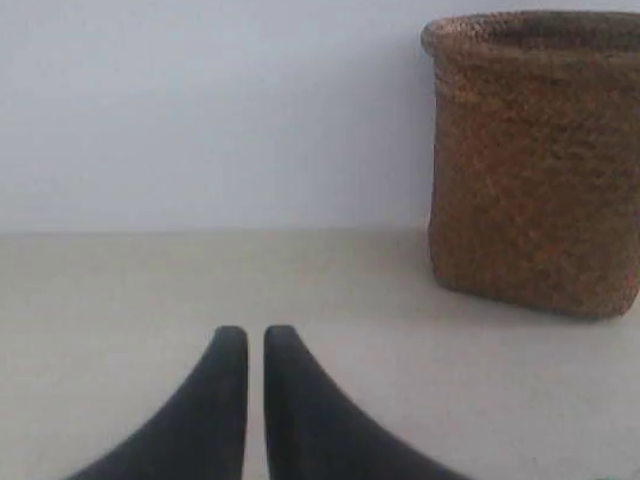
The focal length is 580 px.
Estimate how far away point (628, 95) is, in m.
0.411
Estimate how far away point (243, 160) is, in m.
0.662
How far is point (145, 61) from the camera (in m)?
0.610
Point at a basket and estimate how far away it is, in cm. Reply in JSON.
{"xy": [536, 165], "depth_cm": 46.5}
